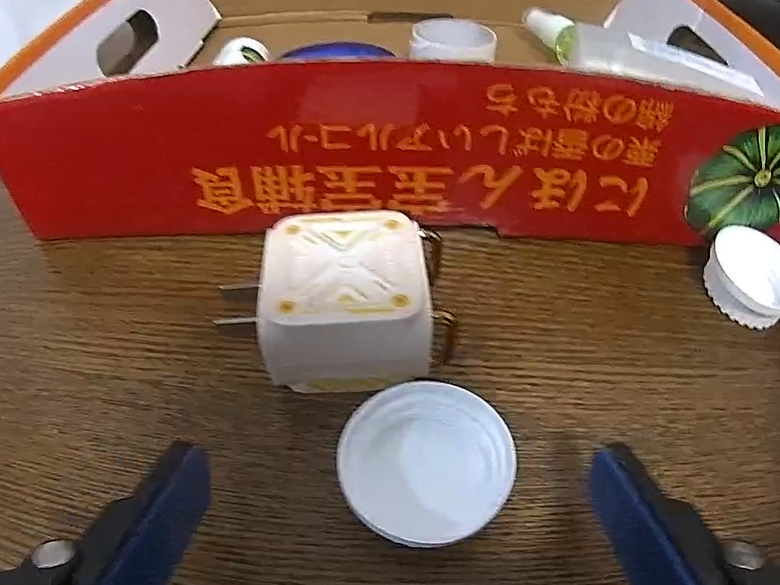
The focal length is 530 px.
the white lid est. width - 4.1 cm
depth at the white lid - 11.2 cm
